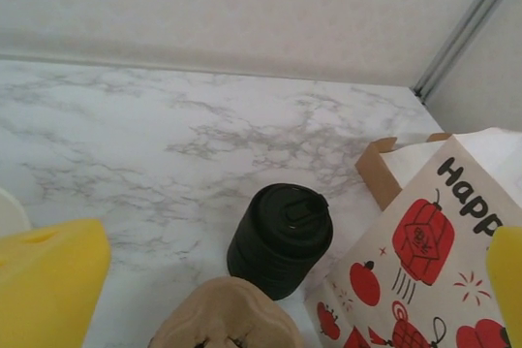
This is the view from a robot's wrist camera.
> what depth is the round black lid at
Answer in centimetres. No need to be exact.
Its depth is about 36 centimetres.
